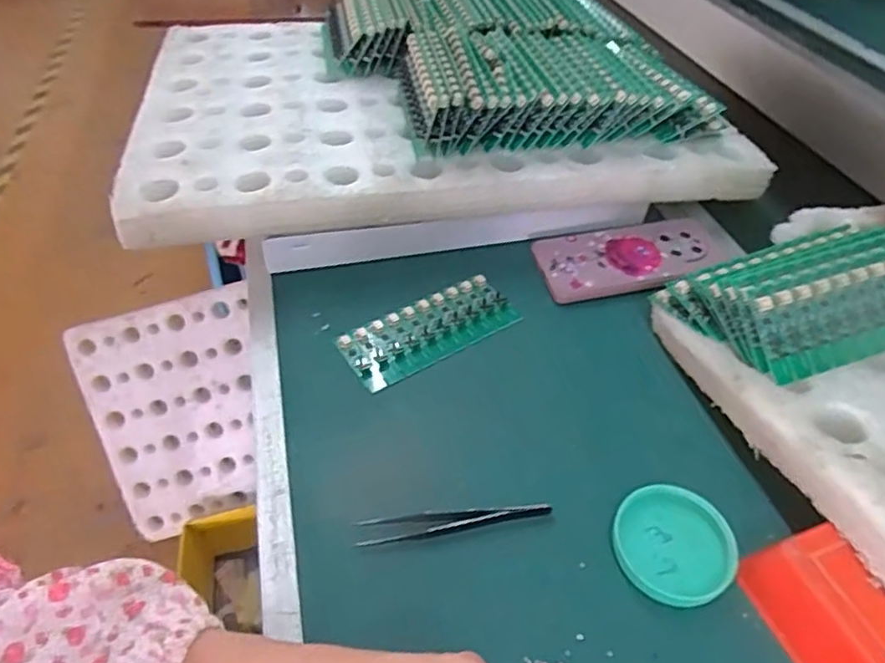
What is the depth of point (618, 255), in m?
0.533
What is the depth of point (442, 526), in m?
0.364
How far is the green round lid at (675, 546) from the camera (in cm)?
36.0
